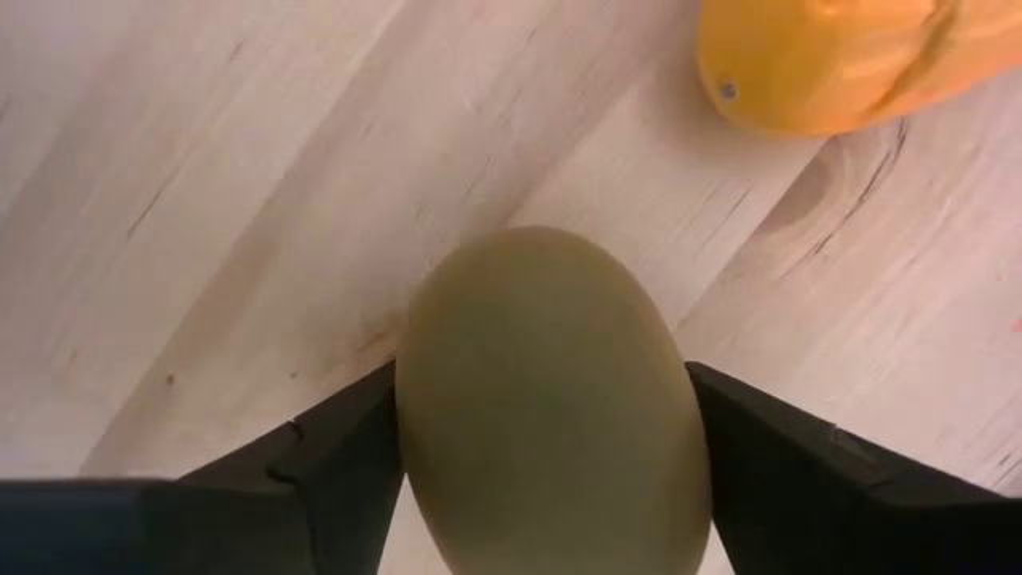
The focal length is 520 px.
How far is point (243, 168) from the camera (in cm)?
11.5
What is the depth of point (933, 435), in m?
0.12
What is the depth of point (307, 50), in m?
0.11
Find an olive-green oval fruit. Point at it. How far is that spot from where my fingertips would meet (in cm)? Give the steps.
Where the fingertips would meet: at (556, 378), depth ≈ 10.9 cm
Olive-green oval fruit: at (554, 444), depth ≈ 8.0 cm
Forward = object depth − fingertip depth = 8.0 − 10.9 = -2.9 cm
Right of the fingertips ≈ -0.3 cm
Down from the fingertips ≈ 0.5 cm
Total distance = √(forward² + right² + down²) = √((-2.9)² + (-0.3)² + 0.5²) = 3.0 cm
